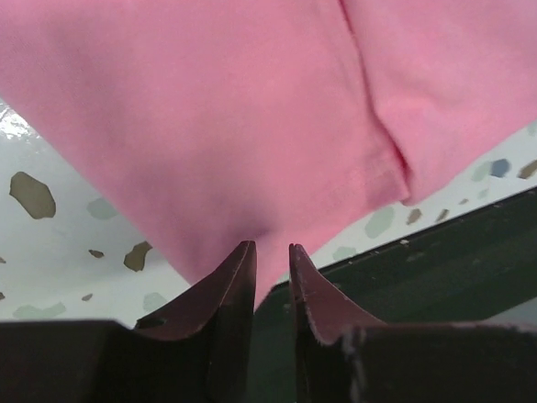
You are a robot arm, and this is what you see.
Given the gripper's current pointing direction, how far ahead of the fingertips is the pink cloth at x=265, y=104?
35 mm

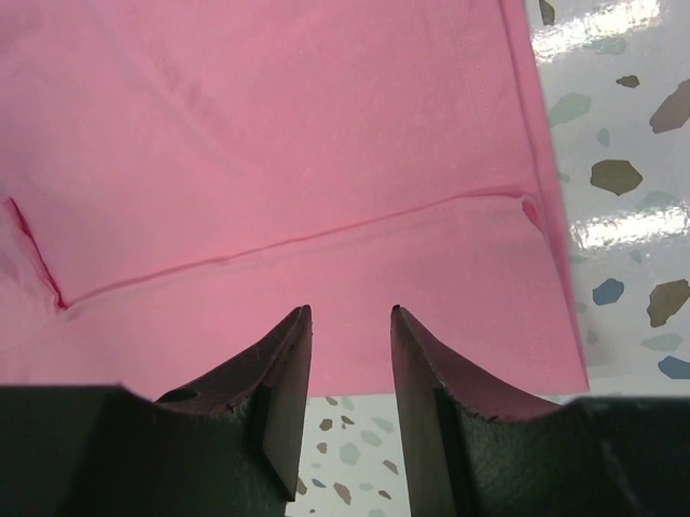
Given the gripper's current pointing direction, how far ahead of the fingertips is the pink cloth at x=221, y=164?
144 mm

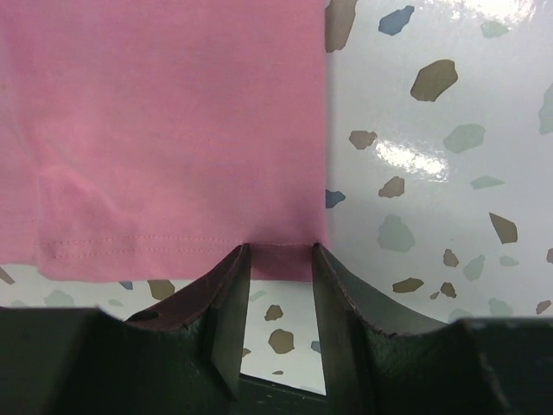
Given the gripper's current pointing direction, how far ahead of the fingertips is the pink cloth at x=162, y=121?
28 mm

